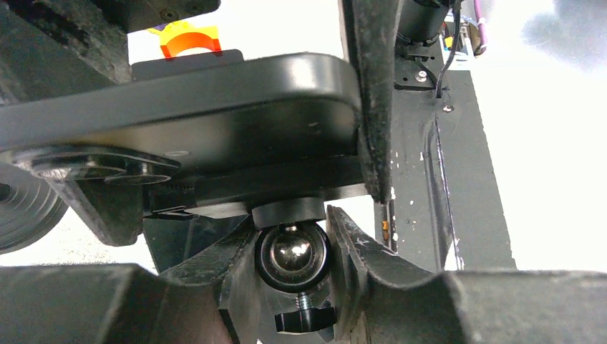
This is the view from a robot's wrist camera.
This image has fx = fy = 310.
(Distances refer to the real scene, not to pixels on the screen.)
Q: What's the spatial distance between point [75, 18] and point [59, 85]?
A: about 25 mm
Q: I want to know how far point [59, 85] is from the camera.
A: about 80 mm
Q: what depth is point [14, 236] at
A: about 296 mm
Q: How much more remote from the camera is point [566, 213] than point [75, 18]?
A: about 240 mm
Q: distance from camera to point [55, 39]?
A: about 81 mm
